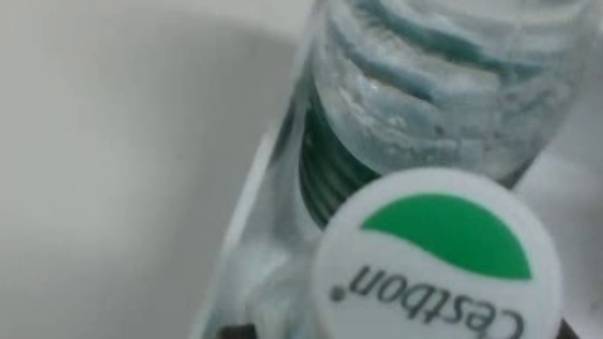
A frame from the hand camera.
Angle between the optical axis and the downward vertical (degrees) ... 22 deg
